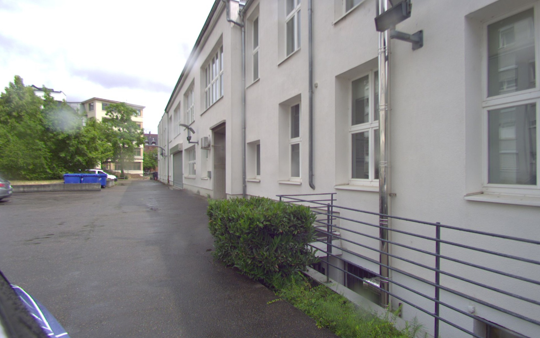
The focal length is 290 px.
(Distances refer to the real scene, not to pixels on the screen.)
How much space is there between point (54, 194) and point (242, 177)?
15.0 m

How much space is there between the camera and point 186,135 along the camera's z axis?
21319 mm

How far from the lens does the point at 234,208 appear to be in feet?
36.4

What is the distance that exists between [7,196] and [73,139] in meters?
14.8

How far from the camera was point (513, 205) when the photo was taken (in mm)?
3454

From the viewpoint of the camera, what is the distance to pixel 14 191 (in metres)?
18.3

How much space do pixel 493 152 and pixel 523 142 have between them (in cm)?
55

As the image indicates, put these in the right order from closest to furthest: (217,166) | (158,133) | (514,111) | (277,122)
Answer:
(514,111) < (277,122) < (217,166) < (158,133)

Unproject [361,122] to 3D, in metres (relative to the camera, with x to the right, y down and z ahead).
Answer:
(2.00, -0.99, 6.32)

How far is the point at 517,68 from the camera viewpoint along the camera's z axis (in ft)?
14.1

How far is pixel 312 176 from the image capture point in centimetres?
712

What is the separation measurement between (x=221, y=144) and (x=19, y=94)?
133 feet

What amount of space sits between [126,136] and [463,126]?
2299 inches

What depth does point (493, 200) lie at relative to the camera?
3660 mm

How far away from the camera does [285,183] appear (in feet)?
28.1

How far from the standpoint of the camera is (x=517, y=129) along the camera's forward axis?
13.9 ft

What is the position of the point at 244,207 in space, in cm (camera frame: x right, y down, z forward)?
(-99, 147, 1120)

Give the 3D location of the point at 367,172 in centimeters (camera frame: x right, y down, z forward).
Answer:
(240, 9, 712)

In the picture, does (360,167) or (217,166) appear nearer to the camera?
(360,167)

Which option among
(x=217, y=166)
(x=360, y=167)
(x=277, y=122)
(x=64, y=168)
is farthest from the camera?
(x=64, y=168)

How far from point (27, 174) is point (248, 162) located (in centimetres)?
2500

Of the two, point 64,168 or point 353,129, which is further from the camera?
point 64,168

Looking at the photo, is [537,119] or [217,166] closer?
[537,119]
